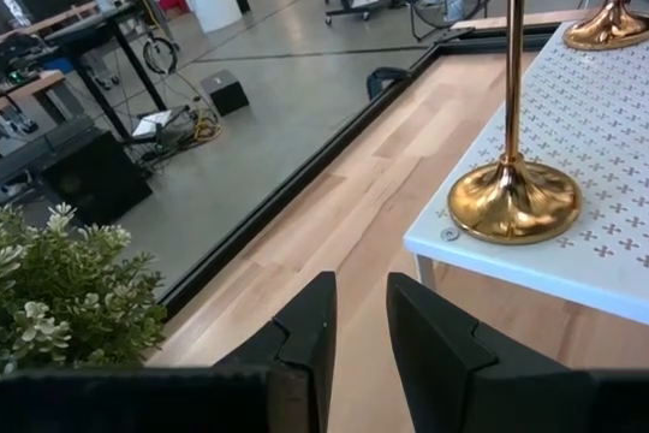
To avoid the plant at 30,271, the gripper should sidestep right.
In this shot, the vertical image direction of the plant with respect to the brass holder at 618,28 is down.
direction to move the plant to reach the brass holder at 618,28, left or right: right
